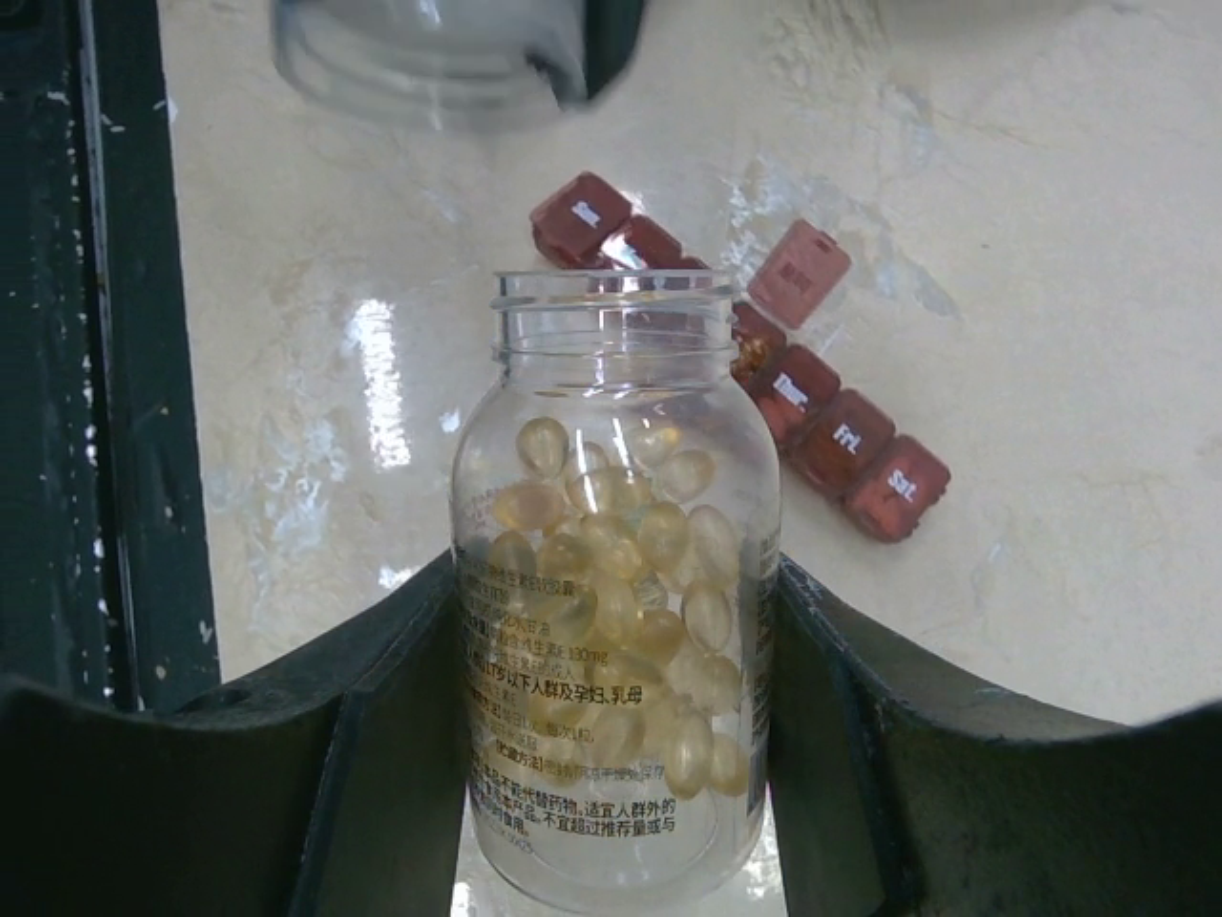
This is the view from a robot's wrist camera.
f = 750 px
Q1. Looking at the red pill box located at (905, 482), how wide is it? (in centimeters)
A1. 2.7

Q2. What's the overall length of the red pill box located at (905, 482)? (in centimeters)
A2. 4.1

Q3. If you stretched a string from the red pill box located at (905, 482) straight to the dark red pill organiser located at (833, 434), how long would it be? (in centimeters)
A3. 3.4

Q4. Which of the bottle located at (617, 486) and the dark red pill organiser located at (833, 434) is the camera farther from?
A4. dark red pill organiser

